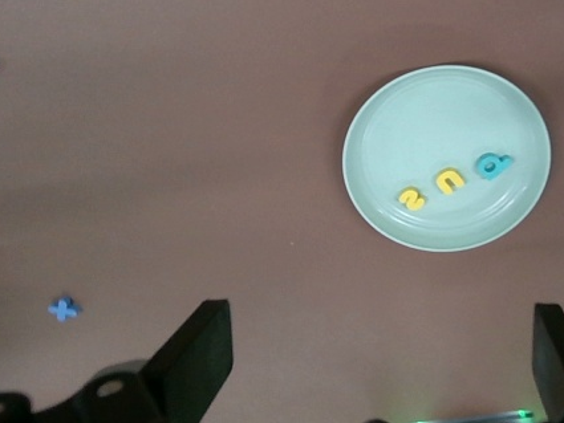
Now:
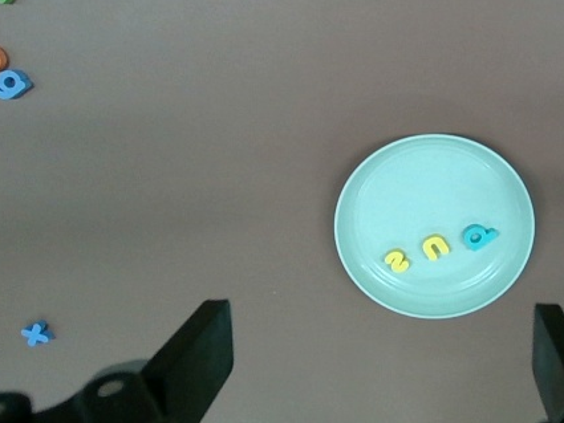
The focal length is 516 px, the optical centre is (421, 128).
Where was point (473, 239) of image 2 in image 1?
[487, 168]
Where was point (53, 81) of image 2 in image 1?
[17, 57]
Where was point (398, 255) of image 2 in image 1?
[412, 193]
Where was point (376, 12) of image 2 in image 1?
out of view
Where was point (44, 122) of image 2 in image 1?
[18, 102]
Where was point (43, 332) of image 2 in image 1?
[69, 306]
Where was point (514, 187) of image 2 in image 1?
[525, 111]
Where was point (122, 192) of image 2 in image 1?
[118, 164]
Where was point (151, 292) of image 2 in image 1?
[168, 258]
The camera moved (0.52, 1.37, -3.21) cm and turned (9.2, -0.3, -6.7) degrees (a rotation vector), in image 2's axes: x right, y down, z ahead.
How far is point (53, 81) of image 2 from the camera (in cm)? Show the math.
Same point in image 1: (17, 57)
Lens distortion: small
With the camera's turn undone = (17, 57) rotated by (-9.2, 0.3, 6.7) degrees = (34, 95)
Shift in x = 34 - 53 = -19 px
Pixels from centre = 34 - 421 = -387 px
Depth = (focal length · move right - pixels from centre · move ahead) / shift = (516 · 0.52 - (-387) · (-3.21)) / (-19) = (268.32 - 1242.27) / (-19) = -973.95 / (-19) = 51.3 cm
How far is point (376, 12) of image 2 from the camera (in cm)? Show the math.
Same point in image 1: out of view, so can't triangulate
Depth by eye ≈ 48.5 cm
